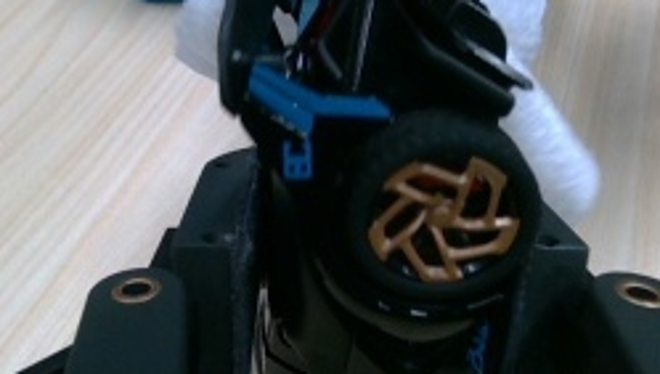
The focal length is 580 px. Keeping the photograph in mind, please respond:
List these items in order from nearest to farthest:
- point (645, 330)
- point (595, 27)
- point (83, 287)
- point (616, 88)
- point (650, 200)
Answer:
1. point (645, 330)
2. point (83, 287)
3. point (650, 200)
4. point (616, 88)
5. point (595, 27)

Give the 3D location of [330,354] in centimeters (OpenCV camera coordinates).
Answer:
(0.0, 2.3, 8.2)

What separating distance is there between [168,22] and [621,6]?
0.221 m

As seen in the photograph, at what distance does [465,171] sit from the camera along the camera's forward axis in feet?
0.224

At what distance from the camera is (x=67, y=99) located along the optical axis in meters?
0.249

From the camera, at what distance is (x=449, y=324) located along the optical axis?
0.249ft

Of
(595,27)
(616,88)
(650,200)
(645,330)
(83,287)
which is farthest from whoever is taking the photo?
(595,27)

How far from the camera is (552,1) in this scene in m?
0.283

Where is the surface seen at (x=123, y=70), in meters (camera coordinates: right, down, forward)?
(-0.095, -0.054, 0.258)

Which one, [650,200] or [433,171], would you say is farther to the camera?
[650,200]

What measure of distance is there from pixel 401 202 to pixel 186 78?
0.206m

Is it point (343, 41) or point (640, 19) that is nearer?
point (343, 41)

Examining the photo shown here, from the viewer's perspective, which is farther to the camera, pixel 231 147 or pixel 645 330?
pixel 231 147

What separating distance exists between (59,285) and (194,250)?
0.153 metres

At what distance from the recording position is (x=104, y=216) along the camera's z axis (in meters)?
0.216

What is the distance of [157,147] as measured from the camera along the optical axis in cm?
23.4

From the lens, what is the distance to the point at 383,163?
67 millimetres

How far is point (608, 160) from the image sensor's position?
0.230m

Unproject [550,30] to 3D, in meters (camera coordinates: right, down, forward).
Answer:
(0.103, -0.074, 0.271)

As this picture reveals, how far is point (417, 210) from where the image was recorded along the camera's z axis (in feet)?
0.231

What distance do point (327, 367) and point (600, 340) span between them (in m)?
0.036

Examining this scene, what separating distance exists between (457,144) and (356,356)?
1.29 inches
